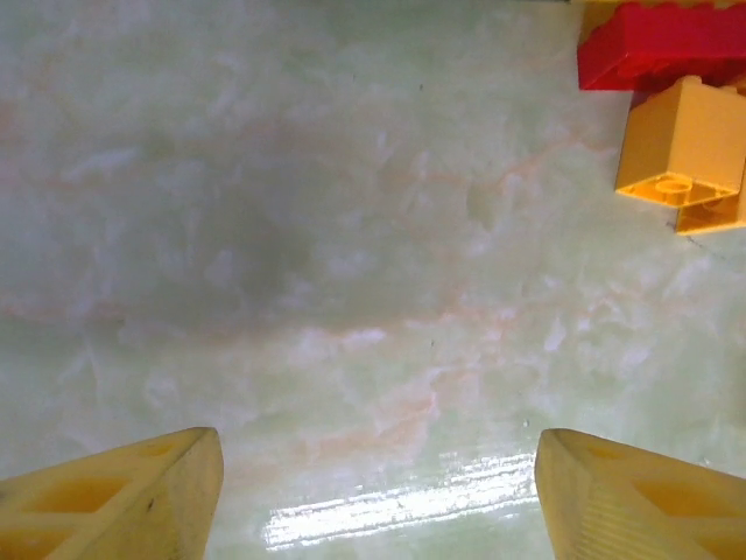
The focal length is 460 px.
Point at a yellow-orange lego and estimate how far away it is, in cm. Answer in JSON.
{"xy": [682, 152], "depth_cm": 17.4}
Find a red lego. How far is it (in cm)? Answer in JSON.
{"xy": [664, 41], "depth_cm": 17.4}
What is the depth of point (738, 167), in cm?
17.6
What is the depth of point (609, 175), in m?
0.20
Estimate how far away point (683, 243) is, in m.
0.21
